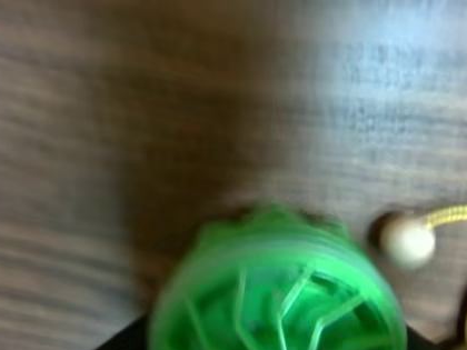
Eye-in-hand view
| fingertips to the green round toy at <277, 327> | 0.030 meters |
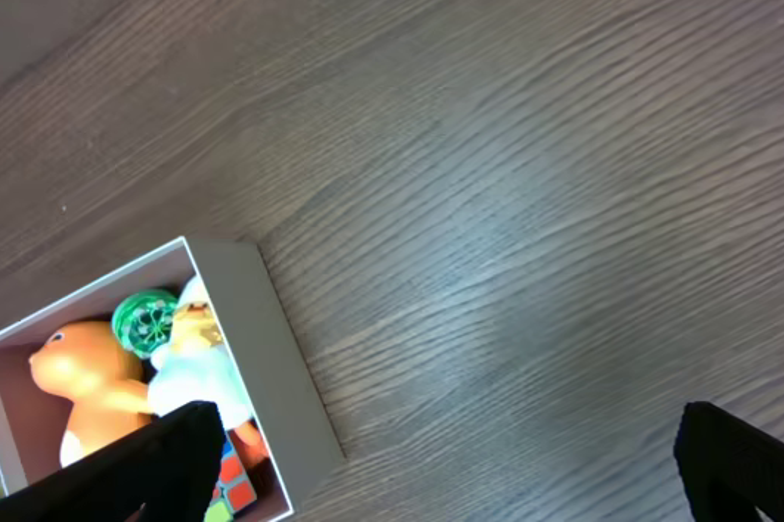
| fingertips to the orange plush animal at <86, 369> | 0.381 meters |
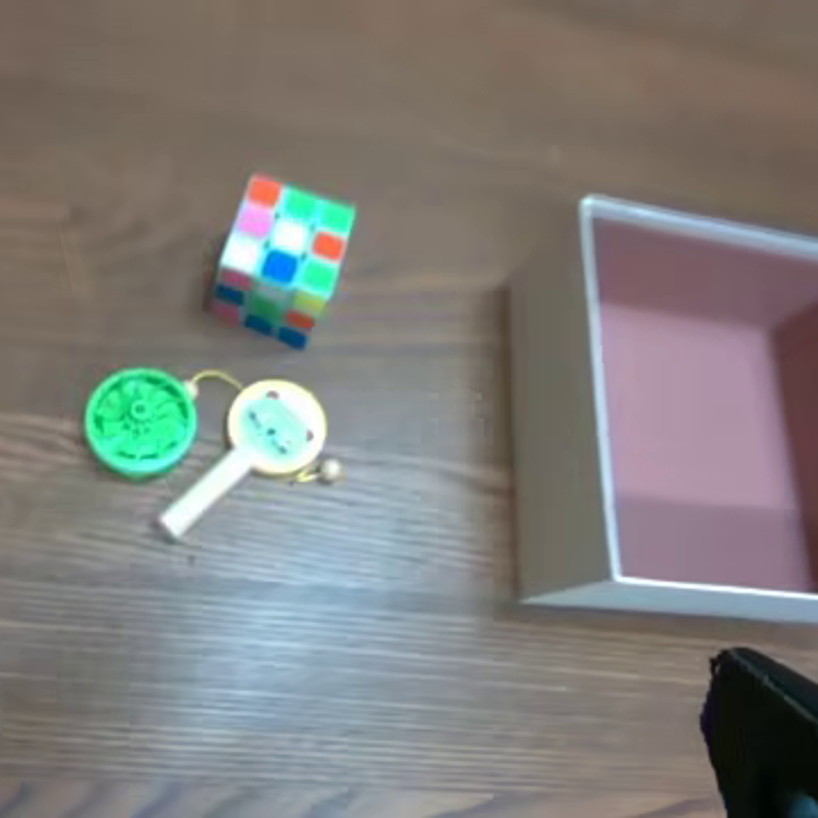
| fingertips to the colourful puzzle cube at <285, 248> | 0.290 meters |
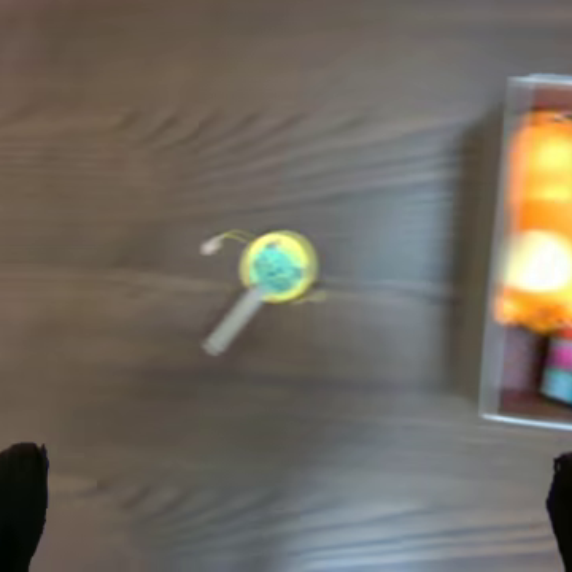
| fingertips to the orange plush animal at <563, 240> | 0.266 meters |
